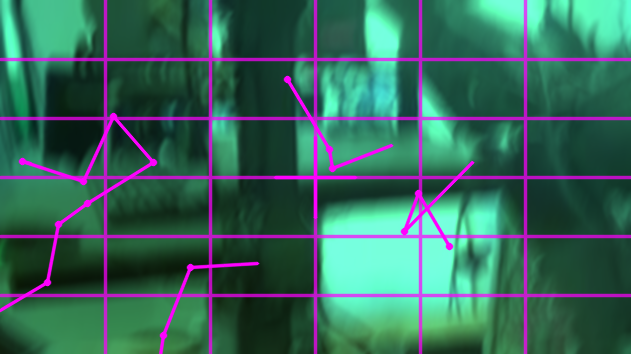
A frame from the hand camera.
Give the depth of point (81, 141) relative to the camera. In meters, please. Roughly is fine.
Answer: The camera sees point (81, 141) at a depth of 3.9 m.
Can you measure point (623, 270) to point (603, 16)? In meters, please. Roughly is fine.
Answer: The estimated distance from point (603, 16) to point (623, 270) is 5.3 m.
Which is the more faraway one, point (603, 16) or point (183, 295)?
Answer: From the camera's viewpoint, the farther of point (603, 16) and point (183, 295) is point (603, 16).
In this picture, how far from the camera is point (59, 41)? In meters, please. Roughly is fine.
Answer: Relative to the camera, point (59, 41) sits at a depth of 6.0 m.
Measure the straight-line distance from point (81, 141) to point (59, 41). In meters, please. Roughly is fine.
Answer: Point (81, 141) and point (59, 41) sit about 2.4 m from each other.
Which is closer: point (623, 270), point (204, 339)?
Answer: Comparing how far point (623, 270) and point (204, 339) are from the camera, the nearer is point (623, 270).
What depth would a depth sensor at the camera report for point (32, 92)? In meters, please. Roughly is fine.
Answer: In camera coordinates, point (32, 92) has a depth of 6.3 m.
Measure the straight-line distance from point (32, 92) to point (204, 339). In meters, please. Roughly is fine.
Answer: Point (32, 92) and point (204, 339) are 5.9 m apart.
